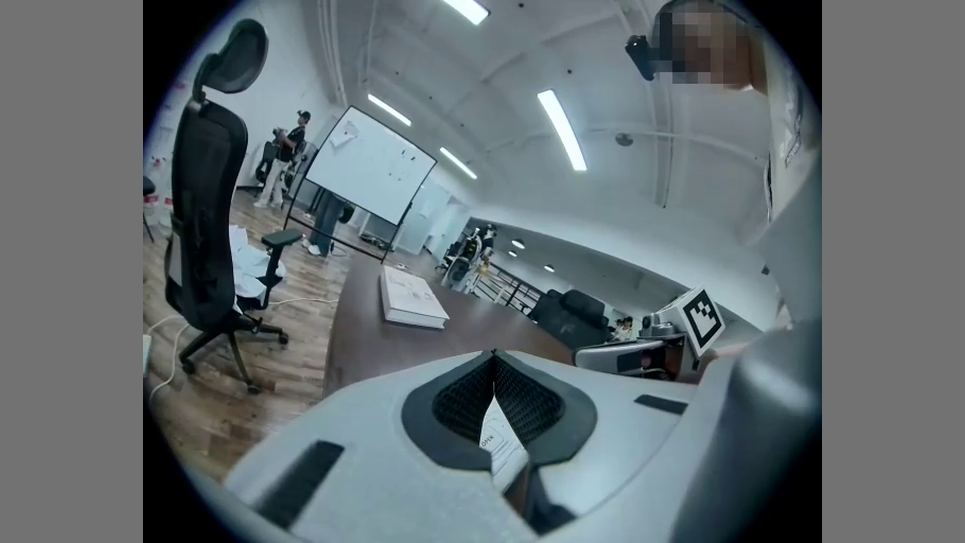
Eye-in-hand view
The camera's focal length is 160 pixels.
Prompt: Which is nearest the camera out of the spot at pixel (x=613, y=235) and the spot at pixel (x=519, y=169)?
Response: the spot at pixel (x=613, y=235)

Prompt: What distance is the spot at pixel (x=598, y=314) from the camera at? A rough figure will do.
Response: 95 centimetres

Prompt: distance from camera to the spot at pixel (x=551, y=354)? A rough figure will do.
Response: 69 centimetres

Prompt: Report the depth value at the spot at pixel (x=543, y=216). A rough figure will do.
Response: 348 centimetres

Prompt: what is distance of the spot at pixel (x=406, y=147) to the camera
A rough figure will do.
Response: 138 centimetres

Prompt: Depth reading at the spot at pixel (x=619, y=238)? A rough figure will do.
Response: 230 centimetres

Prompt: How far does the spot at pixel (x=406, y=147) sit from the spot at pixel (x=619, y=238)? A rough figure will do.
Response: 340 centimetres

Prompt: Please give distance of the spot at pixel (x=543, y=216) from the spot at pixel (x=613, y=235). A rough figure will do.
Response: 158 centimetres

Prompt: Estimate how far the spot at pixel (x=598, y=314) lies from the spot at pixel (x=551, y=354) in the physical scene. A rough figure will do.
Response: 53 centimetres

